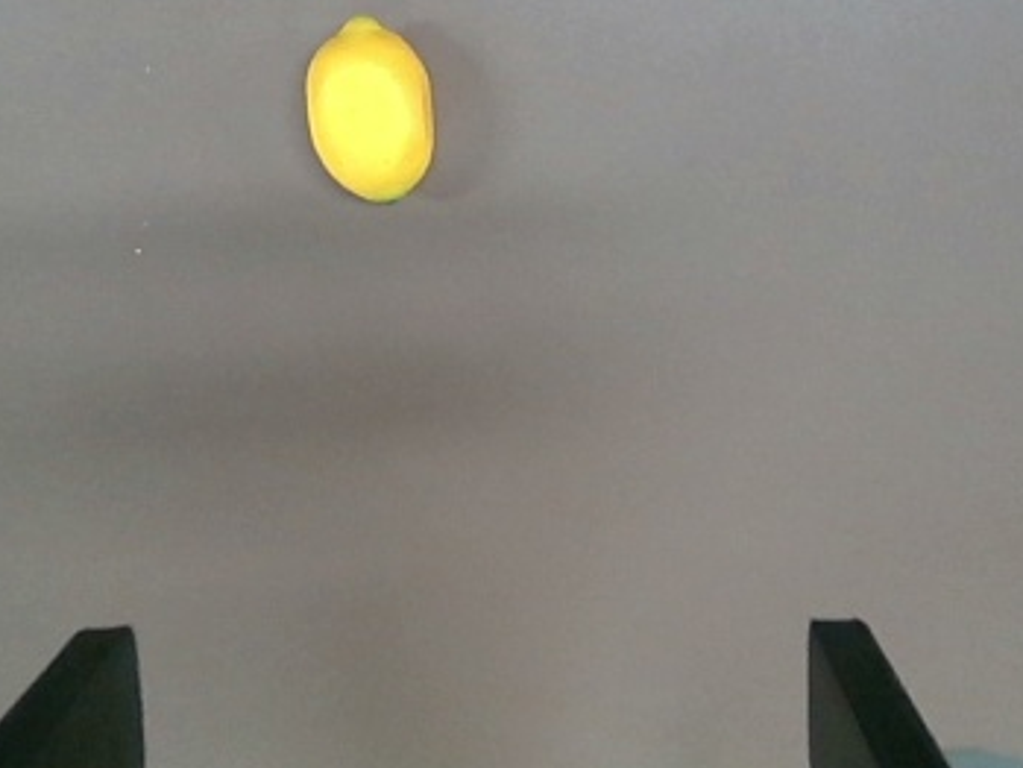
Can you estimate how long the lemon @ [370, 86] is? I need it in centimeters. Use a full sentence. In real life, the lemon @ [370, 86] is about 9.0 cm long.
